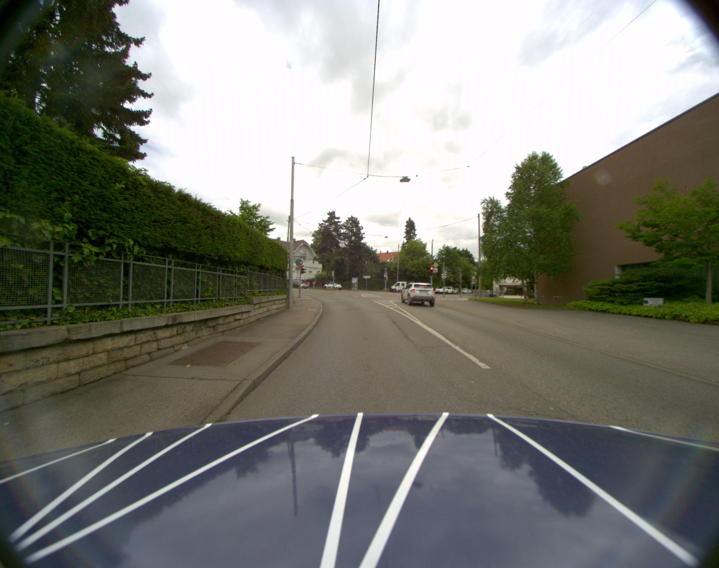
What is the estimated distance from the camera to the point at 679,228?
33.2 ft

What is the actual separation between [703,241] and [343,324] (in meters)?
15.0

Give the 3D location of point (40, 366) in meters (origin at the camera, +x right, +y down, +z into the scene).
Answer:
(-3.61, 0.90, 2.85)

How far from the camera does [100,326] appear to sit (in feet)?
11.7

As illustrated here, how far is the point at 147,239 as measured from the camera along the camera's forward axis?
4.24m

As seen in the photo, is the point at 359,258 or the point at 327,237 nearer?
the point at 359,258

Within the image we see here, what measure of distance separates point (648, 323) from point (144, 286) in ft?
57.1

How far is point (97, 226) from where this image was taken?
11.2ft

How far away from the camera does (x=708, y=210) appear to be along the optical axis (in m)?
10.1

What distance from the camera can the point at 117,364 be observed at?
3755 mm

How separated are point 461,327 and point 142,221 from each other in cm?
963

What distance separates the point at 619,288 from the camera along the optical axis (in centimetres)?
1292

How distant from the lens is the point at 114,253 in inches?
149

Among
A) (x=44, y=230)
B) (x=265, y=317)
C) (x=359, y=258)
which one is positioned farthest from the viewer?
(x=359, y=258)

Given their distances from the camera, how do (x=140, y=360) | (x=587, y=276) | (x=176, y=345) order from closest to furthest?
(x=140, y=360), (x=176, y=345), (x=587, y=276)

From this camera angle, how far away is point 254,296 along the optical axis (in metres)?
8.68

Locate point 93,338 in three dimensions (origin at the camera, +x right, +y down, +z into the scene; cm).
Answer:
(-355, 69, 335)

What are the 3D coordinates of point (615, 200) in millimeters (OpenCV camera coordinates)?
(16204, -5466, 16085)

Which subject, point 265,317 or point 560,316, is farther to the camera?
point 560,316

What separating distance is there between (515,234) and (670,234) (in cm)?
721

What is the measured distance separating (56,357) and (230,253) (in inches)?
163

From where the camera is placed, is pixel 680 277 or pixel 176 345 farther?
pixel 680 277

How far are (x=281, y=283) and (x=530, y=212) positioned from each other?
16.4 m
